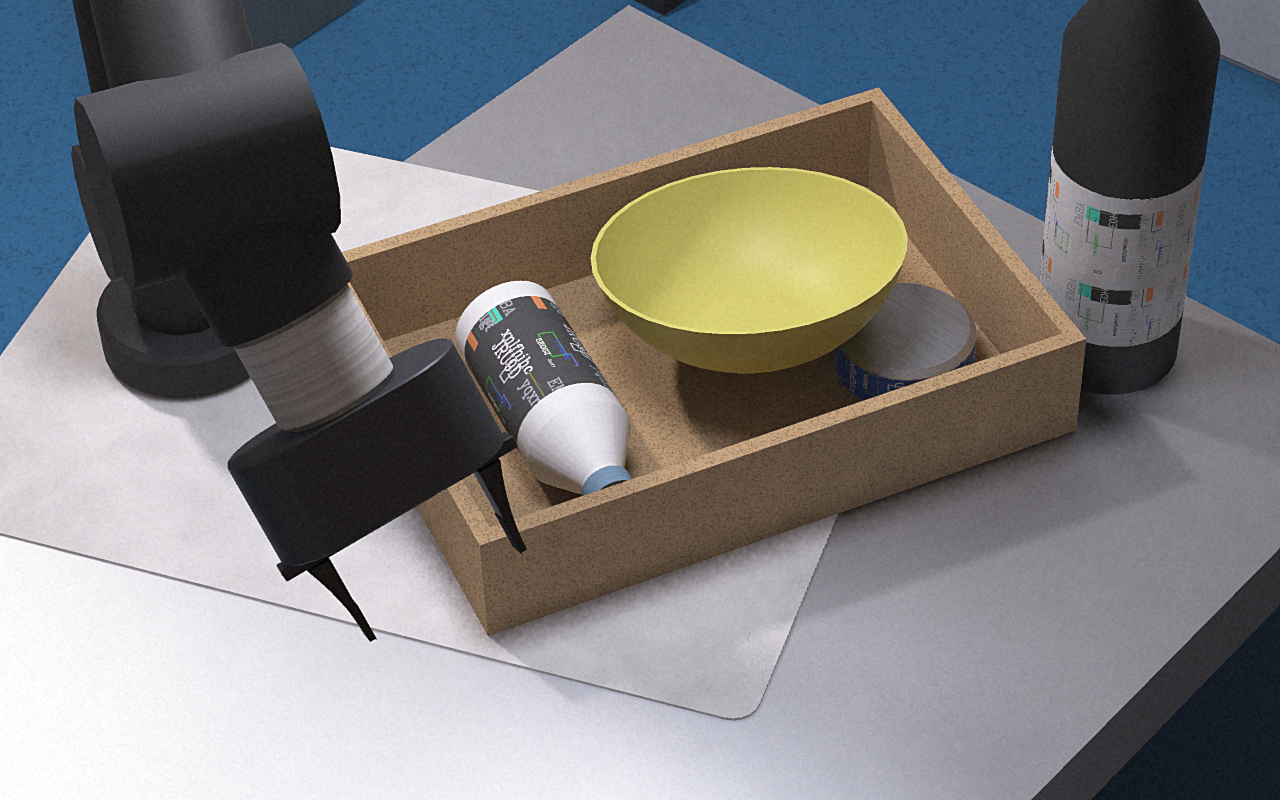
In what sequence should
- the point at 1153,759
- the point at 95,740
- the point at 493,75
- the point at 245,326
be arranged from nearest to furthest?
the point at 245,326 < the point at 1153,759 < the point at 95,740 < the point at 493,75

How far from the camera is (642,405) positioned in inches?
70.48

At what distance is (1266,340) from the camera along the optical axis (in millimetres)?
1826

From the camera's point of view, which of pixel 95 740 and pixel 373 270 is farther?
pixel 373 270

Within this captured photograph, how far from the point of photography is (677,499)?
1658 millimetres

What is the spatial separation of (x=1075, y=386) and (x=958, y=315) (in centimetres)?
9.0

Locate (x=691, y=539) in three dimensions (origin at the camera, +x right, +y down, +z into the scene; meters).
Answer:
(0.029, 0.079, 1.685)

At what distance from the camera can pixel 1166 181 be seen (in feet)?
5.514

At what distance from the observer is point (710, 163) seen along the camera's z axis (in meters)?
1.856

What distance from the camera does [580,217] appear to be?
1.839 meters

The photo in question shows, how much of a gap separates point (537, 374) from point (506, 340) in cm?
3.7

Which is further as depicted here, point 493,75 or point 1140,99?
point 493,75

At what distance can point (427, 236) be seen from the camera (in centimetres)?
179.6

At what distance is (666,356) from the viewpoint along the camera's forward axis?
1821 mm

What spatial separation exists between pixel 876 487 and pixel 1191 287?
1.404 metres

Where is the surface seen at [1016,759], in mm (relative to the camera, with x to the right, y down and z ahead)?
(203, 194, 1596)

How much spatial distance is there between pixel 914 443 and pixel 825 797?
9.35 inches
